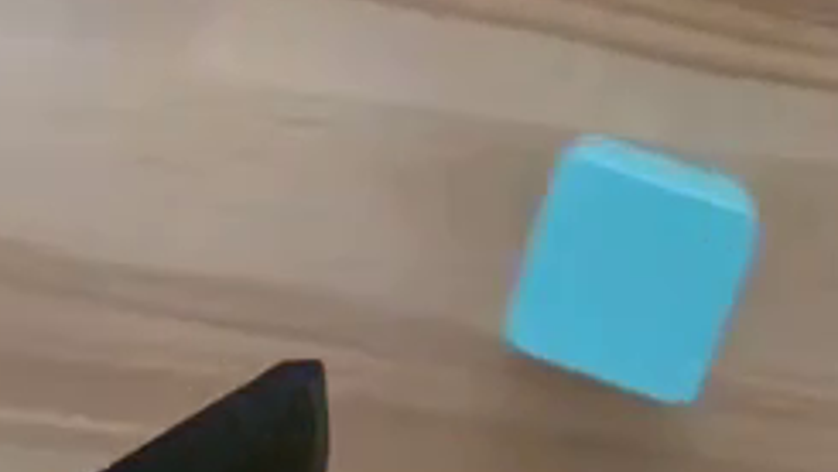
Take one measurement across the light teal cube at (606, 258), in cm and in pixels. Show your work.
Actual size ≈ 2.9 cm
Endpoints: (535, 233), (732, 302)
Size in pixels = √((732 − 535)² + (302 − 233)²) = 209 px
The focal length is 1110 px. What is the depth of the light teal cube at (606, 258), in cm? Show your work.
Depth = focal length × actual size / size in pixels = 1110 × 2.9 / 209 = 15.4 cm
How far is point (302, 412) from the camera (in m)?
0.095
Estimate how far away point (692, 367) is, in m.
0.155
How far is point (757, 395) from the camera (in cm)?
18.7
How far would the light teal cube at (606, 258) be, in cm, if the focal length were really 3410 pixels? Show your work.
Depth = focal length × actual size / size in pixels = 3410 × 2.9 / 209 = 47.3 cm
